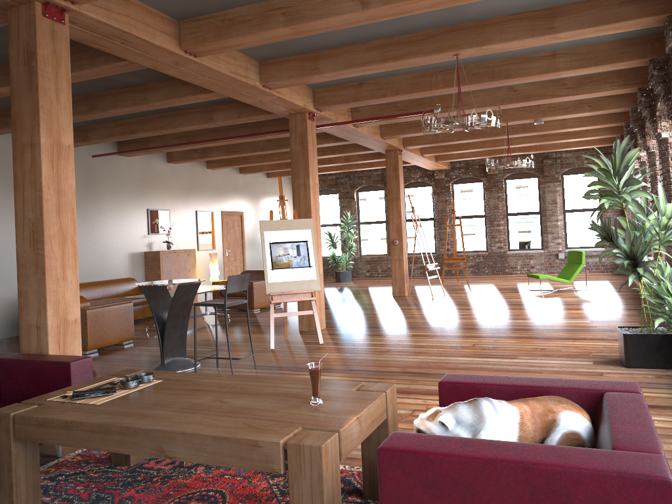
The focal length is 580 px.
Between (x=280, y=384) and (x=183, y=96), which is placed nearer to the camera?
(x=280, y=384)

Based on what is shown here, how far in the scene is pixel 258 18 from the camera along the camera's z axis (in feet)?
16.7

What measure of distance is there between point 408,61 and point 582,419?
463 centimetres

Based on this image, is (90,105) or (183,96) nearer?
(183,96)

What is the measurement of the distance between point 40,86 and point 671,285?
5.47 m

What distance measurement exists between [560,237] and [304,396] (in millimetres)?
14163

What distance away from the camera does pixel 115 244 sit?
11.2 meters

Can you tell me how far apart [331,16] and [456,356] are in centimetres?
358

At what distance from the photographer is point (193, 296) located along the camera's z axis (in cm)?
627

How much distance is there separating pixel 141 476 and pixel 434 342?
4.27 m

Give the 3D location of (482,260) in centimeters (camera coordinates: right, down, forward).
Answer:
(411, 100, 1629)

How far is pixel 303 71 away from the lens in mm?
6559

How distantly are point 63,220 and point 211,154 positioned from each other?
8.21 metres

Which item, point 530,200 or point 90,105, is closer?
point 90,105

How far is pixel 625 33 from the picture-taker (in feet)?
21.0

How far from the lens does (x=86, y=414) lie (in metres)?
2.64

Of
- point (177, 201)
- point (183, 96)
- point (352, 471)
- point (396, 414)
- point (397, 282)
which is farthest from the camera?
point (177, 201)

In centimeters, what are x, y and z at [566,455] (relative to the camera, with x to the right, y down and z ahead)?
(71, 70, 178)

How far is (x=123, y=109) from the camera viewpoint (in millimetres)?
7636

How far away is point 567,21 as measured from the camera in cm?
548

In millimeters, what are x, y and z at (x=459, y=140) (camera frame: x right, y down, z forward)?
(2482, -1715, 11727)

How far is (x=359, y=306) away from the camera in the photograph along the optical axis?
35.7 ft

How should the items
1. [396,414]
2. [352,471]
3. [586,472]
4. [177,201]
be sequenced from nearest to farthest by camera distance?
[586,472]
[396,414]
[352,471]
[177,201]
